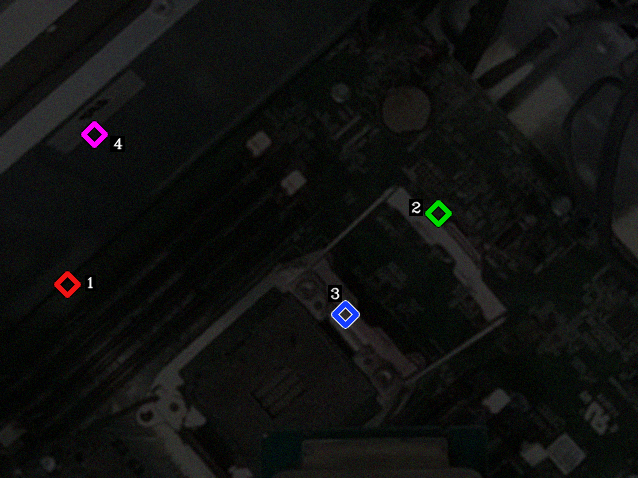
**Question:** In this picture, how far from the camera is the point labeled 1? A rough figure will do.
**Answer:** 33 cm

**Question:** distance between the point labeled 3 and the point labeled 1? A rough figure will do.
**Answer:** 11 cm

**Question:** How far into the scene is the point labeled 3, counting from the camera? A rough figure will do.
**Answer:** 32 cm

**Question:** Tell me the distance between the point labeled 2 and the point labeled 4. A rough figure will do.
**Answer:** 15 cm

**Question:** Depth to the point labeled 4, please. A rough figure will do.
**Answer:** 23 cm

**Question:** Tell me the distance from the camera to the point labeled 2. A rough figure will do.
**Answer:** 33 cm

